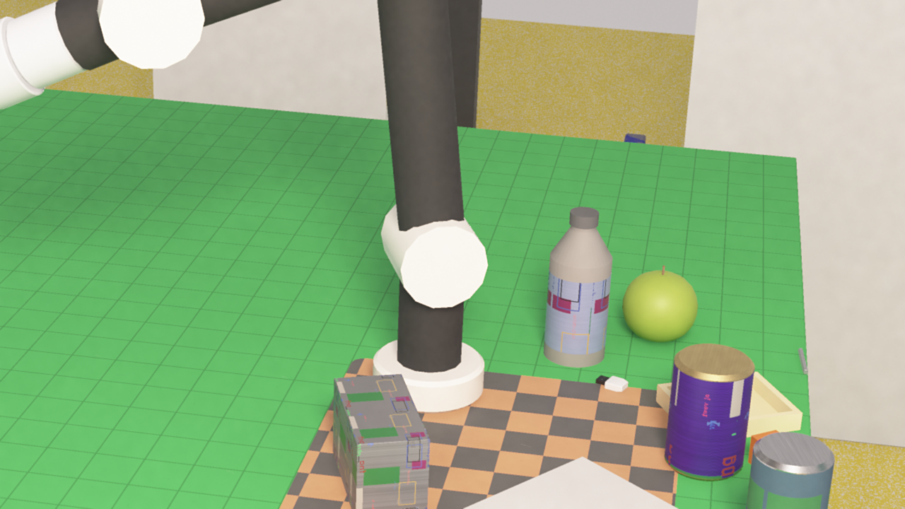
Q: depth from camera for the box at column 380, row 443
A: approx. 1.50 meters
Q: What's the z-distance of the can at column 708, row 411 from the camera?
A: approx. 1.59 meters
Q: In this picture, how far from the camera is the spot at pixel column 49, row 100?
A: approx. 2.57 meters
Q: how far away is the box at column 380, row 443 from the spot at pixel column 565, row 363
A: approx. 0.38 meters
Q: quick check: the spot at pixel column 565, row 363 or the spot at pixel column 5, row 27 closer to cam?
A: the spot at pixel column 5, row 27
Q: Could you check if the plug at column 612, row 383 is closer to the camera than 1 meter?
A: no
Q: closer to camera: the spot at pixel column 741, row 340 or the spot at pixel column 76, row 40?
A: the spot at pixel column 76, row 40
